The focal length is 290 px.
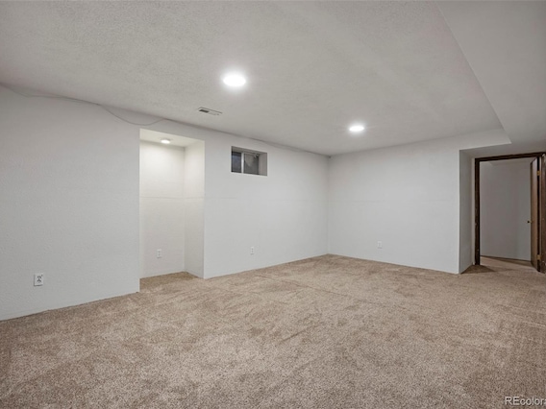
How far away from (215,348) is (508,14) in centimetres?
275

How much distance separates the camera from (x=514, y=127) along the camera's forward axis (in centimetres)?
364

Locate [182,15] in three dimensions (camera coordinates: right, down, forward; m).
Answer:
(-0.57, -1.17, 1.77)

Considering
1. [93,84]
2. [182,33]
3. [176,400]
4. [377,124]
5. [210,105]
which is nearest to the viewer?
[176,400]

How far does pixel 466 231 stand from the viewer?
5.34m

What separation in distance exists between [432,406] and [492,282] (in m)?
3.59

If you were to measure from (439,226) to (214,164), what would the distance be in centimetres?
397

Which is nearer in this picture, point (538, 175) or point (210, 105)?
point (210, 105)

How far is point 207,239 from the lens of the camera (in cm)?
434

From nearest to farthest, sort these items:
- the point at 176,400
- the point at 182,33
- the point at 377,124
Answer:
1. the point at 176,400
2. the point at 182,33
3. the point at 377,124

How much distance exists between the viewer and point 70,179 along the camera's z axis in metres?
3.05

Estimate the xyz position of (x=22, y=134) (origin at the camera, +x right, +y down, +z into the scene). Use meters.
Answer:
(-2.49, -0.69, 2.76)

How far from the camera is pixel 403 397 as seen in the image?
1713 millimetres

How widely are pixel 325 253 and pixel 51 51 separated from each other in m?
5.78

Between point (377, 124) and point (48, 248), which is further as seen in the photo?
point (377, 124)

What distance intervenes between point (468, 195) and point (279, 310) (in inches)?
175

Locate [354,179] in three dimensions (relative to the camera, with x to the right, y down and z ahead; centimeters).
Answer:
(172, -54, 625)

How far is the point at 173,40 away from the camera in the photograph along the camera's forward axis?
2.03 metres

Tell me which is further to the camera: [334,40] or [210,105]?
[210,105]

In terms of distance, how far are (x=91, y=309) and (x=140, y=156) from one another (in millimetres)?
2283

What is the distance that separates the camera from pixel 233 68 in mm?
2461

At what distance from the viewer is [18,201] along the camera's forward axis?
2.73 m

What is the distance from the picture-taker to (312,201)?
20.7 feet
